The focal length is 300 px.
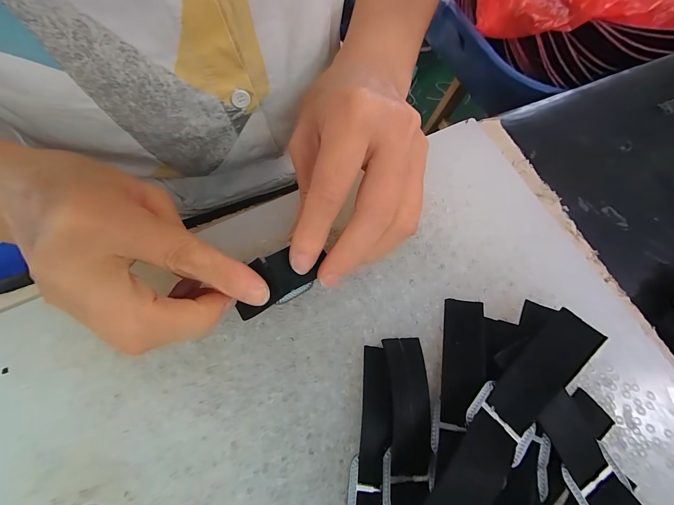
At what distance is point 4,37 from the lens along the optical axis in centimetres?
14.1

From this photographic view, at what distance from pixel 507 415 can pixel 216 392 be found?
0.463ft

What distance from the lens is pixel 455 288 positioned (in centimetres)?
17.6

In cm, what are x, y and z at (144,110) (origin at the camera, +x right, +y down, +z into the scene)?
(-12.0, -8.8, 18.8)

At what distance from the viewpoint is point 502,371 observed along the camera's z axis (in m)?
0.145

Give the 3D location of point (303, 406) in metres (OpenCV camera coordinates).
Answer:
(-0.017, 0.079, 0.156)

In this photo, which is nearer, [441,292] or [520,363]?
[520,363]

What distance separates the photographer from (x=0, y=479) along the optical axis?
0.142 metres

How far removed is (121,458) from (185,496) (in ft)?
0.122

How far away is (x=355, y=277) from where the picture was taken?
0.178 m

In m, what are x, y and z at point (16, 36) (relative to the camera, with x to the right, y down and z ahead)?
(-0.151, -0.102, 0.143)

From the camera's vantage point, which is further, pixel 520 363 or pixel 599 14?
pixel 599 14

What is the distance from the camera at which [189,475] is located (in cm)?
14.6

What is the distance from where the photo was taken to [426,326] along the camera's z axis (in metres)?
0.169

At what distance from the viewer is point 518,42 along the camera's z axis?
16.97 inches

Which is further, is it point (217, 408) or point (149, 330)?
point (217, 408)

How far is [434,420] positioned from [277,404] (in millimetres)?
79

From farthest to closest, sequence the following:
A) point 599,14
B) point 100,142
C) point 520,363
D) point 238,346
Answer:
point 599,14, point 100,142, point 238,346, point 520,363

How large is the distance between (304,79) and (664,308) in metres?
0.297

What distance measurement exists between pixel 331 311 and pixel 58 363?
148mm

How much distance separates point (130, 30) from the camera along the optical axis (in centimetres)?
16.1

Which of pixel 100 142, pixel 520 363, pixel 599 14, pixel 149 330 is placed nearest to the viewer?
pixel 149 330

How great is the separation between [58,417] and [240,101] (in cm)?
21.0
